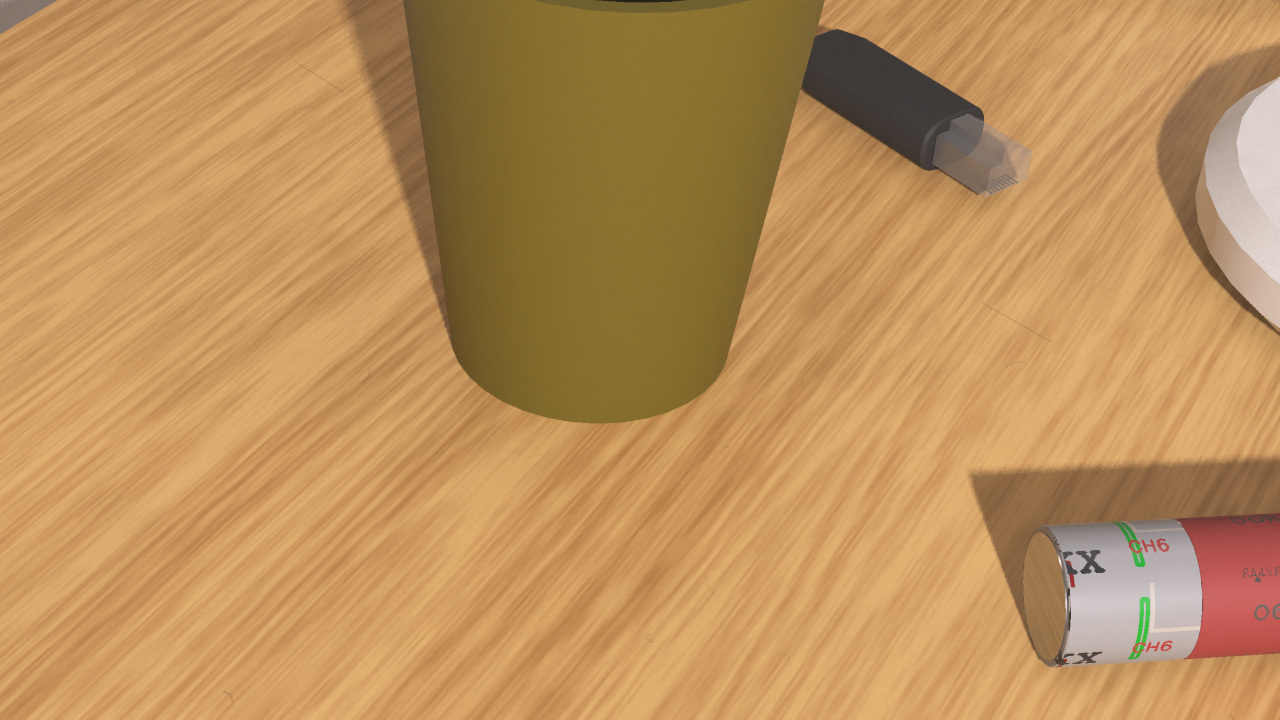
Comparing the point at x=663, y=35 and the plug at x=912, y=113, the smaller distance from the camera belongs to the point at x=663, y=35.
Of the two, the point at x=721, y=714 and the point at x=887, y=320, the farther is the point at x=887, y=320.
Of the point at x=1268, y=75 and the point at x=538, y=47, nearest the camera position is the point at x=538, y=47.
